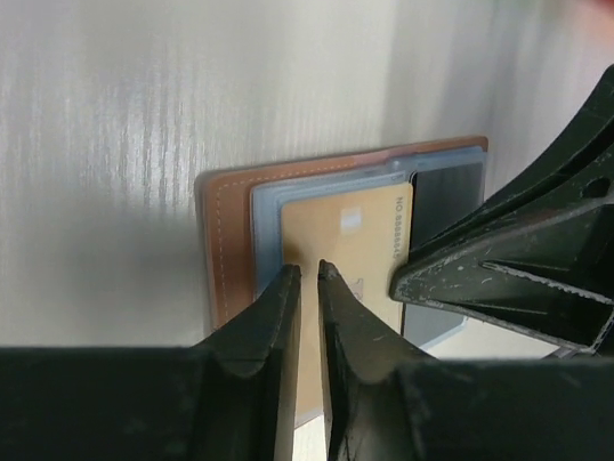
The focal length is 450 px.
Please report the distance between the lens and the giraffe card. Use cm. no giraffe card in view
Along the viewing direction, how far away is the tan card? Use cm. 16.7
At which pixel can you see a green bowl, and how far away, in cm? no green bowl visible
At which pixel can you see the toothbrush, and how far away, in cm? toothbrush not visible
